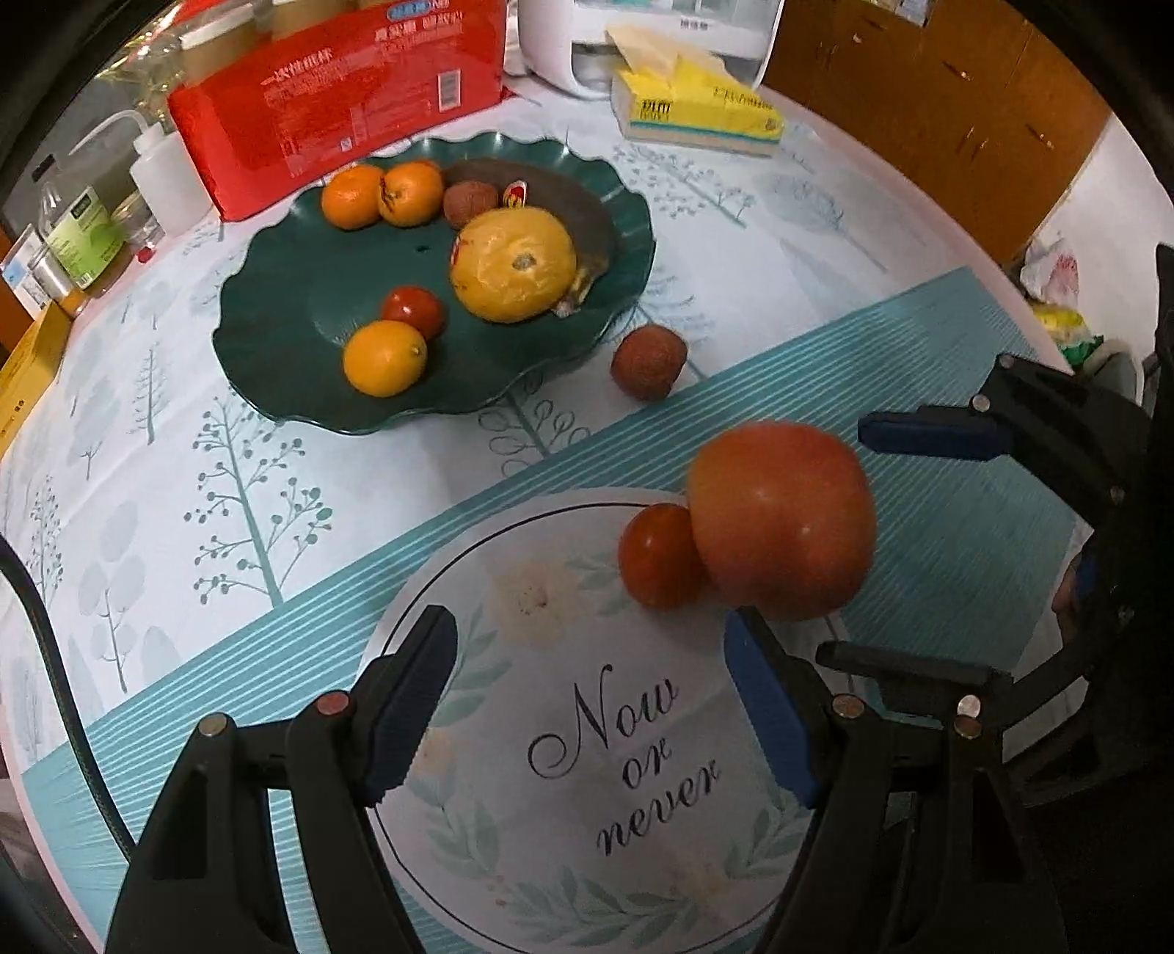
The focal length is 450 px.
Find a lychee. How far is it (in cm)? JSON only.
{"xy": [648, 362], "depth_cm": 16.7}
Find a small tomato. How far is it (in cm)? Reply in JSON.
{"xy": [657, 555], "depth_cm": 13.8}
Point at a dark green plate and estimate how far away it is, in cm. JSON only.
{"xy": [294, 323], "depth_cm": 18.8}
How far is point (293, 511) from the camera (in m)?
0.162
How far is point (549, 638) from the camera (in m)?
0.153
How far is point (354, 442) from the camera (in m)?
0.174
